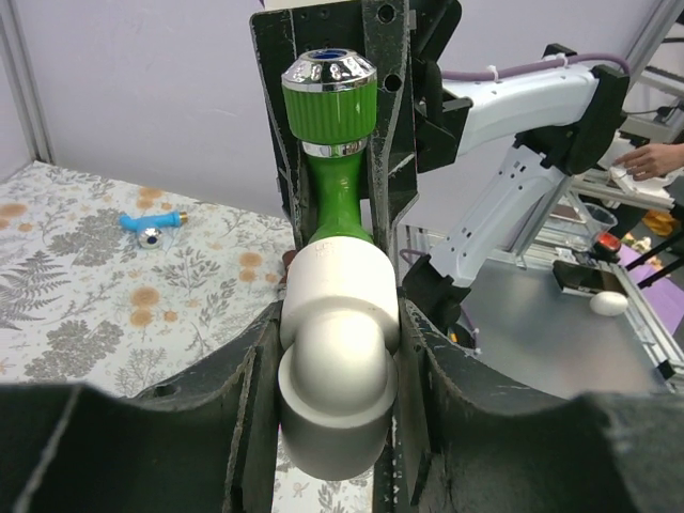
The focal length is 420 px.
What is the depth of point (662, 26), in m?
0.635
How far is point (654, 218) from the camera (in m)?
2.834
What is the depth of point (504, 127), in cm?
40.4
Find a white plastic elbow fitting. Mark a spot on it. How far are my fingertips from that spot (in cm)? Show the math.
Where the fingertips would meet: pixel (342, 313), depth ~ 14.9 cm
White plastic elbow fitting: pixel (340, 307), depth ~ 11.7 cm
Forward = object depth - fingertip depth = 11.7 - 14.9 = -3.2 cm
Right of the fingertips ~ 0.0 cm
Down from the fingertips ~ -0.6 cm
Straight-line distance = sqrt(forward**2 + right**2 + down**2) = sqrt((-3.2)**2 + 0.0**2 + (-0.6)**2) = 3.3 cm
